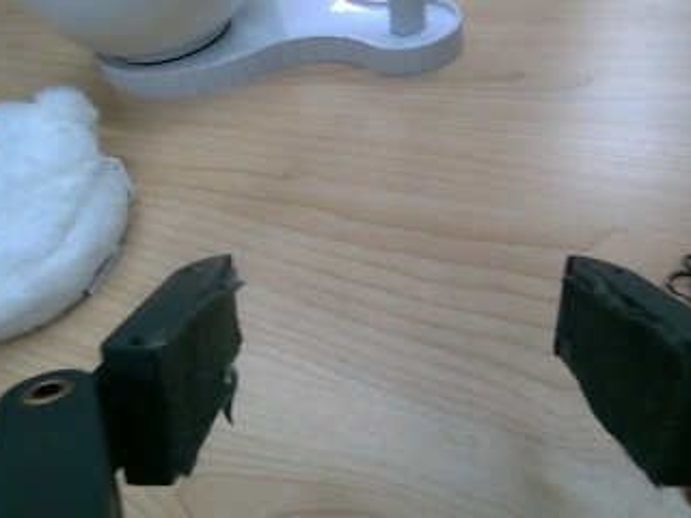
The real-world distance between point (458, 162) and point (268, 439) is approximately 5 inches.
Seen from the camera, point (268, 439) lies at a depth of 6 inches.
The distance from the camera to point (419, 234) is 7 inches.
